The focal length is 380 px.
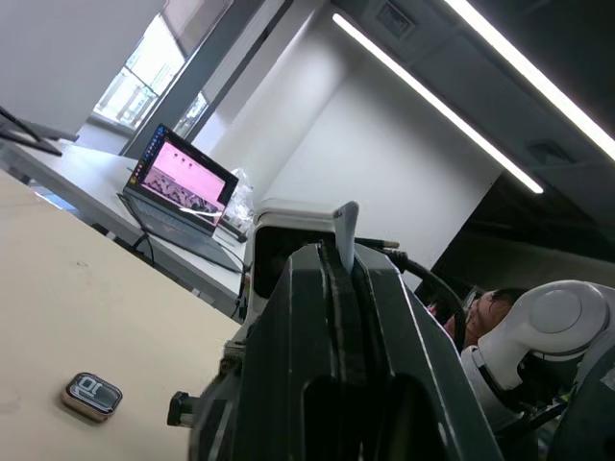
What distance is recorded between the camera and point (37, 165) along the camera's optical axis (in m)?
0.91

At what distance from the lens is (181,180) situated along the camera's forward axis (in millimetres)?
1283

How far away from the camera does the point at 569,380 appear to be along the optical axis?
29.0 cm

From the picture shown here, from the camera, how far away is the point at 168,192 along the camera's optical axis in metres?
1.25

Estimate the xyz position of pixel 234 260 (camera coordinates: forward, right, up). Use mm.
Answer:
(1369, -250, -109)

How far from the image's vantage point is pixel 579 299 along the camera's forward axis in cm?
29.0

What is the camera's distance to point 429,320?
66 mm

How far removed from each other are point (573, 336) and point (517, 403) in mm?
73

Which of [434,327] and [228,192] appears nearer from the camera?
[434,327]

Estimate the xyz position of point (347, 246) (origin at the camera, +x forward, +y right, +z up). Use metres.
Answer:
(0.079, 0.009, -0.003)

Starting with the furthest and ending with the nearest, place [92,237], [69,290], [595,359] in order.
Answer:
[92,237]
[69,290]
[595,359]

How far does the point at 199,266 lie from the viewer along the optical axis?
1001 millimetres

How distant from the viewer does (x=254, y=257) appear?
18.2 cm

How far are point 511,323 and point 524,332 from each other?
0.01 meters

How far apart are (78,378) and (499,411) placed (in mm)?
339

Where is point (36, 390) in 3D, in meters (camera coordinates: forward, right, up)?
(0.268, -0.191, -0.114)

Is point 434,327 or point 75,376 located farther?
point 75,376

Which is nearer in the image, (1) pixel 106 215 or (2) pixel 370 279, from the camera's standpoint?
(2) pixel 370 279

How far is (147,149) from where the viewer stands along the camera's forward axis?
45.94 inches

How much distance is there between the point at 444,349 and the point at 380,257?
0.078ft

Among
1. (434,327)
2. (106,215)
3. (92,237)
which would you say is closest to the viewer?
(434,327)

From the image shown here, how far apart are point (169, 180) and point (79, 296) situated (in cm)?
88.8

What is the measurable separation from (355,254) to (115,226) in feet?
3.20
